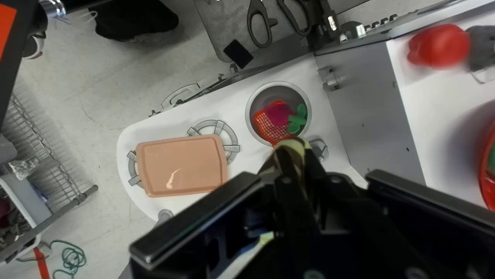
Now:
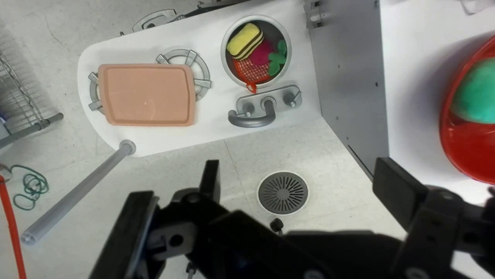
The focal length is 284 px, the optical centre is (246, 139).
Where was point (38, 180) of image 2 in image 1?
[76, 253]
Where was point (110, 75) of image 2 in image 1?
[147, 152]
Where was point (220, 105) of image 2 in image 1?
[249, 166]
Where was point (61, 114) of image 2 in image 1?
[96, 186]
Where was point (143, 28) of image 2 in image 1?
[171, 103]
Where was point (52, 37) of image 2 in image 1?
[86, 117]
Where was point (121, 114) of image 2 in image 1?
[158, 186]
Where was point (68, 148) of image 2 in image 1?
[103, 218]
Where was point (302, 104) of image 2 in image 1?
[330, 156]
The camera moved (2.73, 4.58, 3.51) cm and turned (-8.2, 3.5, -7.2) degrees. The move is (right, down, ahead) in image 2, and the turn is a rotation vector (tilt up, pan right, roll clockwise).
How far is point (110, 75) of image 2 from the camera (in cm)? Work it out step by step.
Same point in image 1: (147, 152)
Lens distortion: small
Corrected for the turn = (147, 152) rotated by (8.2, -3.5, 7.2) degrees = (128, 97)
Shift in y = 97 - 75 = 22 px
Pixels from centre = 97 - 139 = -42 px
Depth = (focal length * move down - pixels from centre * move ahead) / shift = (284 * 4.58 - (-42) * 3.51) / 22 = (1300.72 - (-147.42)) / 22 = 1448.14 / 22 = 65.8 cm
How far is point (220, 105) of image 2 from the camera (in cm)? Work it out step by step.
Same point in image 1: (249, 166)
Lens distortion: small
Corrected for the turn = (249, 166) rotated by (8.2, -3.5, 7.2) degrees = (231, 124)
Shift in y = 124 - 105 = 19 px
Pixels from centre = 124 - 139 = -15 px
Depth = (focal length * move down - pixels from centre * move ahead) / shift = (284 * 4.58 - (-15) * 3.51) / 19 = (1300.72 - (-52.65)) / 19 = 1353.37 / 19 = 71.2 cm
